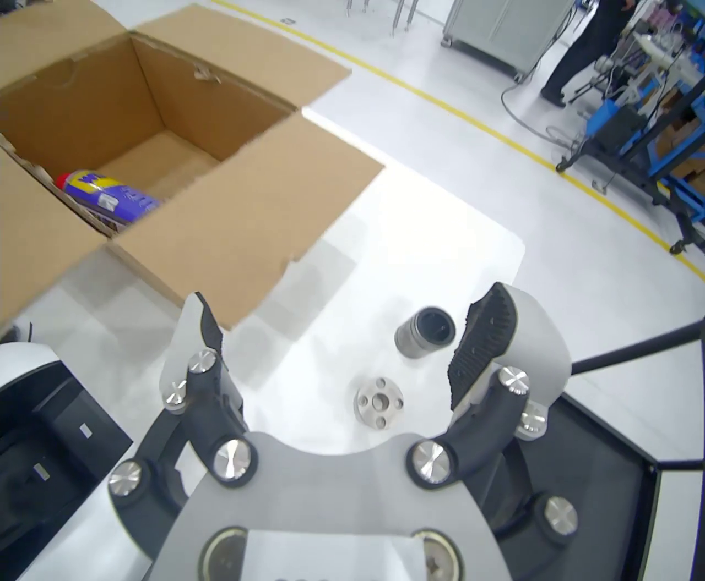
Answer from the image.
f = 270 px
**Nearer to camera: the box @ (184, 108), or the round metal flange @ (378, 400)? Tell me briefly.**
the round metal flange

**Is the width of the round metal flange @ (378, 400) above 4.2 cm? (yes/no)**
yes

